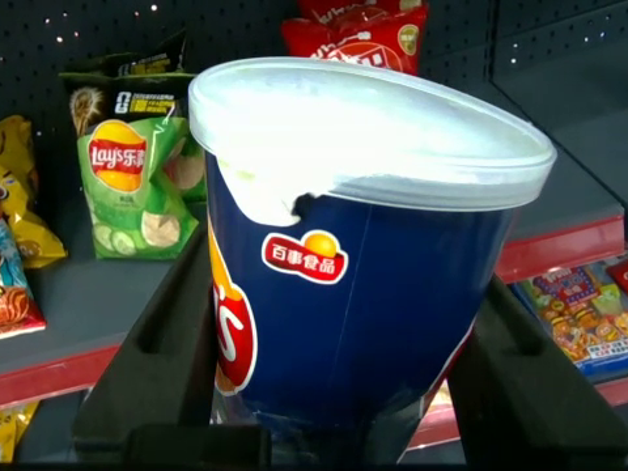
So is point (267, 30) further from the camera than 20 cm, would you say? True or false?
true
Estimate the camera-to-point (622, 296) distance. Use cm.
74.7
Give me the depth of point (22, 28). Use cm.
48.3
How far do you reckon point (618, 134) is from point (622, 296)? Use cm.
39.9
